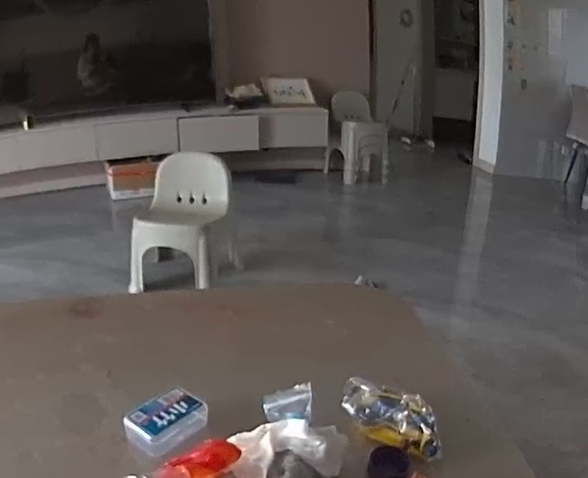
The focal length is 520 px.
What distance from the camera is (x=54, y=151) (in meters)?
2.719

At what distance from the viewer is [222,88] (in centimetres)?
306.5

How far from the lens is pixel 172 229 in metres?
1.660

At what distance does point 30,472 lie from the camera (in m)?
0.450

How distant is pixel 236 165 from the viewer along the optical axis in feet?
10.666

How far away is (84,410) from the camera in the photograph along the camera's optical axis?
55.7cm

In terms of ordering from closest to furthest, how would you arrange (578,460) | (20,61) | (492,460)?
(492,460) < (578,460) < (20,61)

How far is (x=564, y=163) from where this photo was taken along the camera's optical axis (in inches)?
168.52

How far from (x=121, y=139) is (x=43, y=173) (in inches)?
20.83

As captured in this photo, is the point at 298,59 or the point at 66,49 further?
the point at 298,59

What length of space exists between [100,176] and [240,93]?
977 mm

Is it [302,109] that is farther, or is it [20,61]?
[302,109]

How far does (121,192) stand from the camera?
278.2cm

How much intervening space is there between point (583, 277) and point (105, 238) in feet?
7.673

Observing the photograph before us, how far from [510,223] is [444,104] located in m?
2.495

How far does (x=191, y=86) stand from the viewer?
2.967 metres

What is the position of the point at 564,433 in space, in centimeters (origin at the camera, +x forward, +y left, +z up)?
(121.8, -77.9, -46.2)

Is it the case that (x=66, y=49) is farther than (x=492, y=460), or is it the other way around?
(x=66, y=49)

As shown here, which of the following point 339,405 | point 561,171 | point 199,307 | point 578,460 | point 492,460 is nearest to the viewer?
point 492,460

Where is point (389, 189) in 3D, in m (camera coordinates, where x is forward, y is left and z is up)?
(3.244, -0.609, 0.321)

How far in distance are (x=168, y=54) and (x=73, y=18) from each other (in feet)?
1.948

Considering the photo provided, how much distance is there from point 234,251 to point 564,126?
3583 mm

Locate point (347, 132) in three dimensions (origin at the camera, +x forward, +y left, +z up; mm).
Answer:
(3237, -357, 672)
